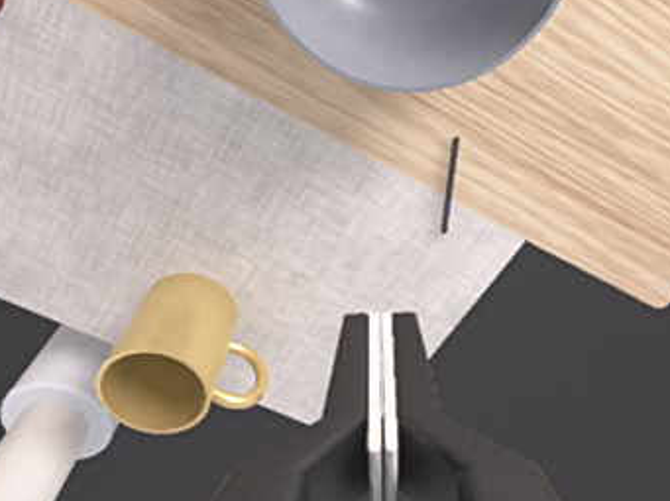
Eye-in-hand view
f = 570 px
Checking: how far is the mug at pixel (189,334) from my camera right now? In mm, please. about 394mm
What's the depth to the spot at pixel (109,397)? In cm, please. about 40.3cm
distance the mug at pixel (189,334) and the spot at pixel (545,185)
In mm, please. about 268mm
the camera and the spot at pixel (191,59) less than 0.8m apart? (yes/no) yes
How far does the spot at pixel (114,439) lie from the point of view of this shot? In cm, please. about 173.1cm
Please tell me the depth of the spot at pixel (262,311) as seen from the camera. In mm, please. about 463mm
